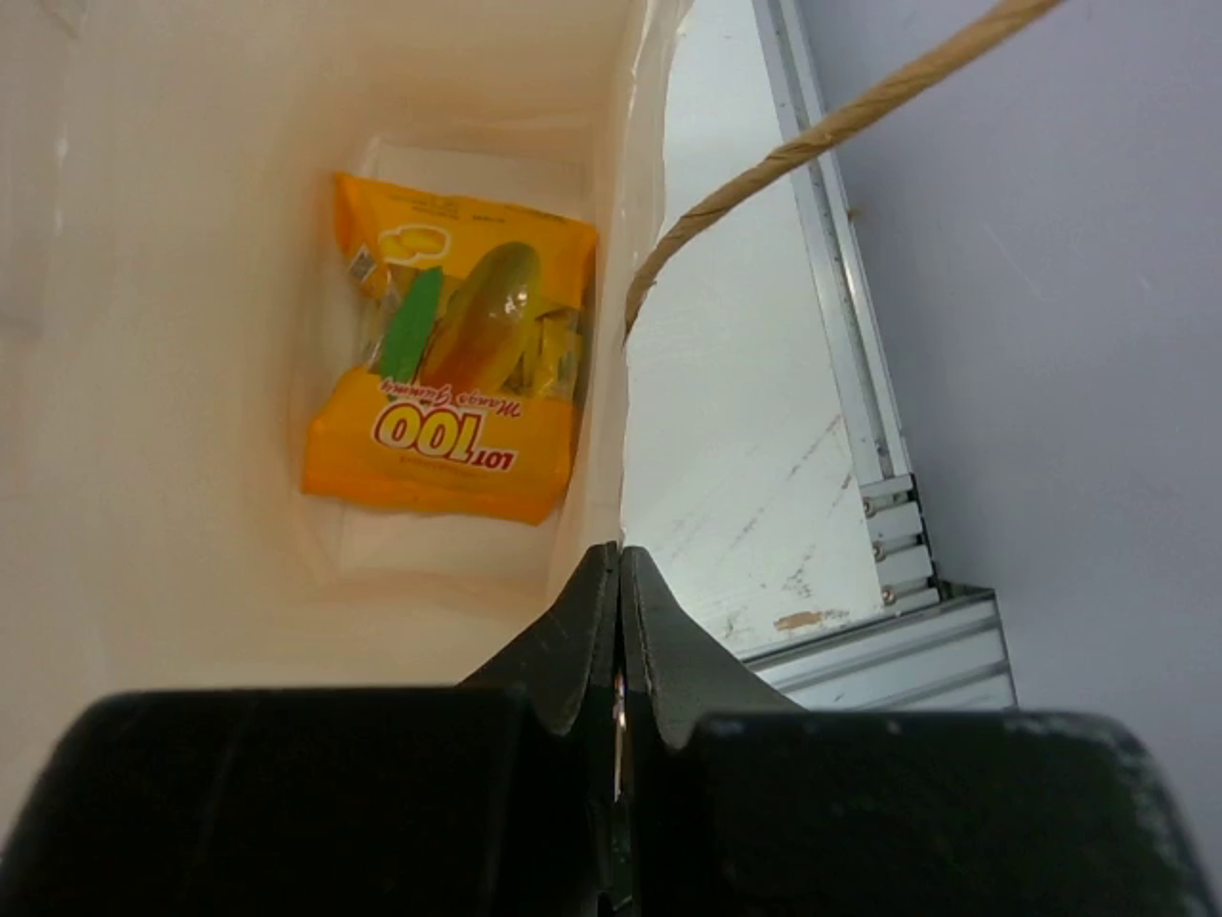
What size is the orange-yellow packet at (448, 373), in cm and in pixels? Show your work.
Real size ≈ 15.2 cm
Edge pixels: (433, 511), (469, 200)
Size in the image = √((469 − 433)² + (511 − 200)²) = 313 px
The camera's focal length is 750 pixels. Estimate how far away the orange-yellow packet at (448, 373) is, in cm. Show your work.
Depth = focal length × real size ÷ size in the image = 750 × 15.2 ÷ 313 = 36.4 cm
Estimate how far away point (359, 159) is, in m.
0.38
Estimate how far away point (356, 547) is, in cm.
38.6
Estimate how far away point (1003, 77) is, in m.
0.38
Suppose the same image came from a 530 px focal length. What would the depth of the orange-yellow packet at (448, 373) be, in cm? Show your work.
Depth = focal length × real size ÷ size in the image = 530 × 15.2 ÷ 313 = 25.7 cm
